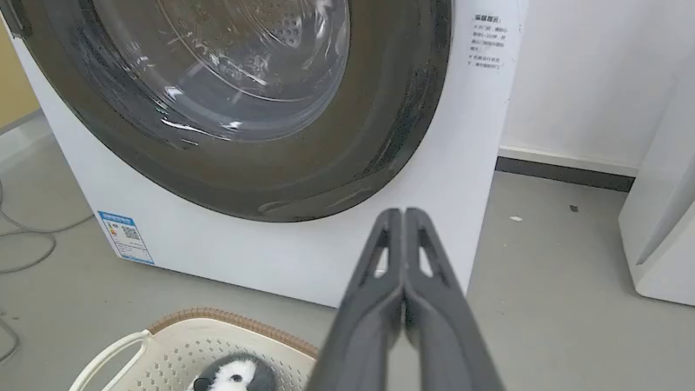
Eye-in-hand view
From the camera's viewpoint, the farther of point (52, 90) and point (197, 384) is point (52, 90).
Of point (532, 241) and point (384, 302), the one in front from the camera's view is point (384, 302).
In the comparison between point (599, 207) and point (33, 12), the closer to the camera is point (33, 12).
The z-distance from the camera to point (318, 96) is 0.478 meters.
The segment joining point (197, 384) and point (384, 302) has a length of 0.500 meters.
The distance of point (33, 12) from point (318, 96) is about 0.318 meters.
